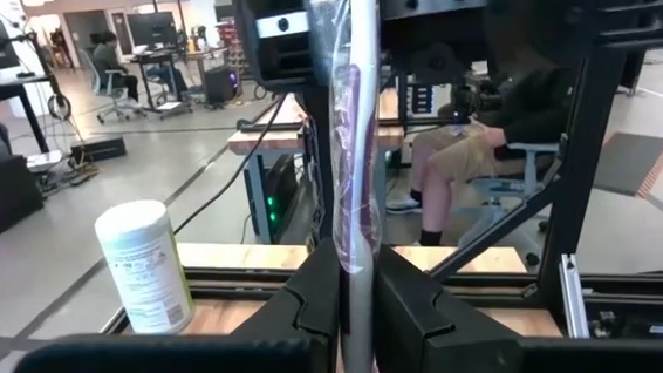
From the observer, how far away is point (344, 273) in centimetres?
8.7

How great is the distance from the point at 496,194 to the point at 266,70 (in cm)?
186.1

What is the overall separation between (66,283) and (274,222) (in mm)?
1376

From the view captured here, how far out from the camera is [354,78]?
0.09 m

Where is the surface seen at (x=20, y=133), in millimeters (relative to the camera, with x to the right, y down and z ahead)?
(-3445, -590, 4079)

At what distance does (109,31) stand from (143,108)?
106.7 centimetres

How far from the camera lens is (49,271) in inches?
93.07

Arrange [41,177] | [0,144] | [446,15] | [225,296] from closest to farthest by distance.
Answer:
[446,15], [225,296], [0,144], [41,177]

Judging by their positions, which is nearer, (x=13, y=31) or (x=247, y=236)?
(x=247, y=236)

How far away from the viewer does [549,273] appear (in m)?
0.61

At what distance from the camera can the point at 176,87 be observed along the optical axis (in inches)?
216.81

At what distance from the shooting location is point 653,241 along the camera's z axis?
2.24 metres

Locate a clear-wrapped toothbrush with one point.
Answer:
[350,158]

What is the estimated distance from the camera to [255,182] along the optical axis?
6.031 ft

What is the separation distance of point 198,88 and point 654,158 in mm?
5487

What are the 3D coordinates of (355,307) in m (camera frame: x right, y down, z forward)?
(0.005, 0.027, 0.084)

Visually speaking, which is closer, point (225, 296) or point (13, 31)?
point (225, 296)

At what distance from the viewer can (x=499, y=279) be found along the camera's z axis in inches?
26.63
